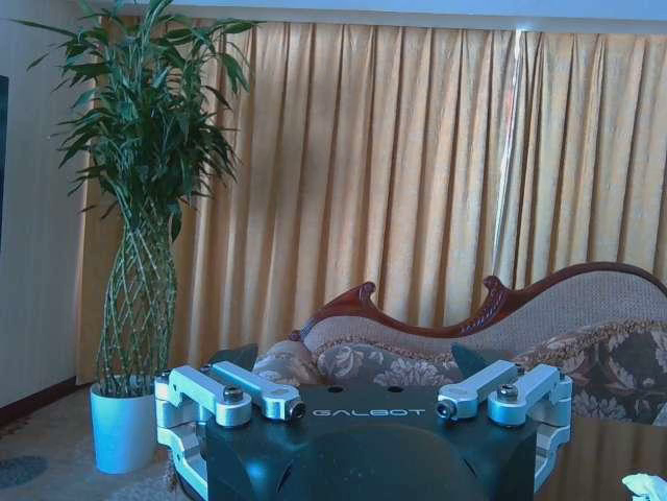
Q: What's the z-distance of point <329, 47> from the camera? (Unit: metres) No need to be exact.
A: Around 2.4 meters
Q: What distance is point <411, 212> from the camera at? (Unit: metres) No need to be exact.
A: Around 2.4 meters
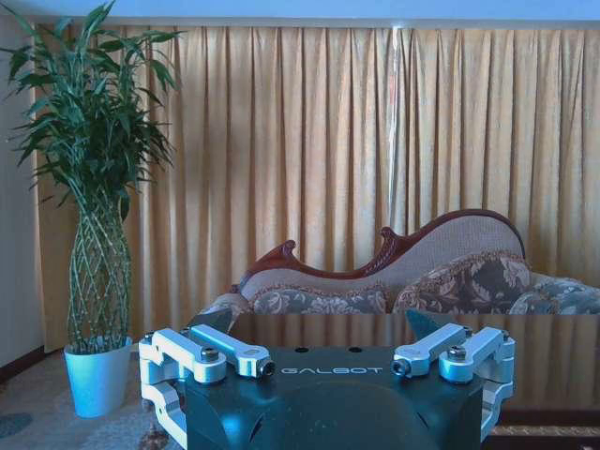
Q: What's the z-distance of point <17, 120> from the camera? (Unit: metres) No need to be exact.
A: Around 2.4 meters
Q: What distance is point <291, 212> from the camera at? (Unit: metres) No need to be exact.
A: Around 2.7 meters
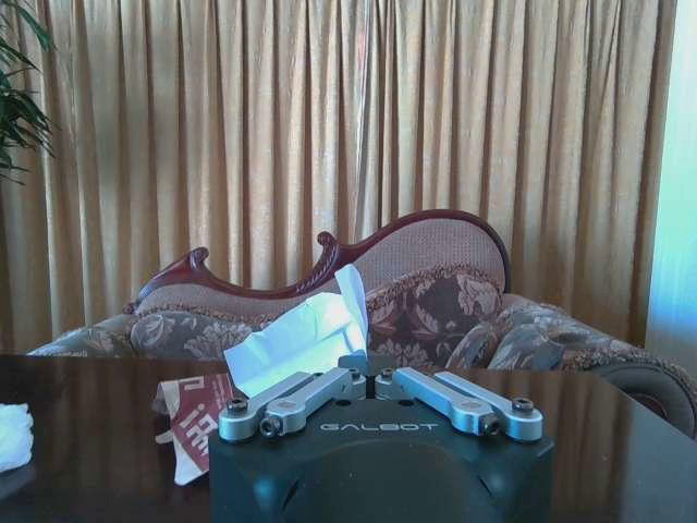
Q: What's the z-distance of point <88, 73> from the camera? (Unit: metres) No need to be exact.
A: Around 2.3 meters
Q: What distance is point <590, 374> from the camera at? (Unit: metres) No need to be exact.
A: Around 0.7 meters
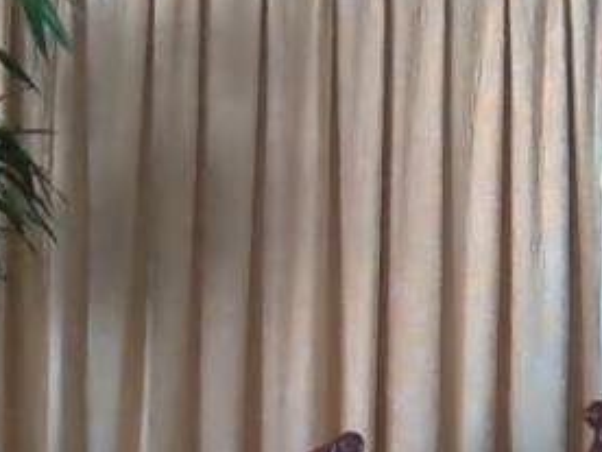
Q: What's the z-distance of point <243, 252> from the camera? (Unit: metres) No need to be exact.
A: Around 2.5 meters
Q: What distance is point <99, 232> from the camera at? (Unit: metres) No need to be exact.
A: Around 2.5 meters
